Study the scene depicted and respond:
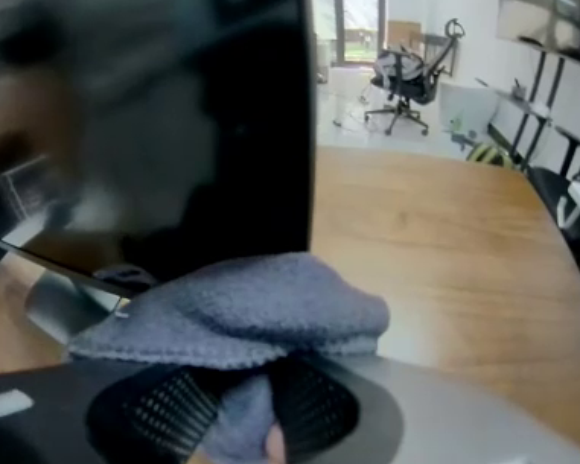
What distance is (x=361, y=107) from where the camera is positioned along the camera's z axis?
240.3cm

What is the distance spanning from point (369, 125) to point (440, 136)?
689 mm

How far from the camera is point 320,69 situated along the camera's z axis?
331.8 cm

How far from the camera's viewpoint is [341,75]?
3.556 meters

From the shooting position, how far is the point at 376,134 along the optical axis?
76.39 inches

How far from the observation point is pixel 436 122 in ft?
6.934

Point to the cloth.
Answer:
[236,309]

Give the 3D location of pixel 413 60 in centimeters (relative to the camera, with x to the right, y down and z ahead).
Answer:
(104.3, -134.3, 149.6)

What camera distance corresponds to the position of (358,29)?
3.466m

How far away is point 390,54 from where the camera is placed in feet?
5.076

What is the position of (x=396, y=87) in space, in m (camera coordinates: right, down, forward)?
(0.923, -1.174, 1.663)

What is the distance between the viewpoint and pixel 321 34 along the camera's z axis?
368.6cm

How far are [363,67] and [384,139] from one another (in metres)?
3.272
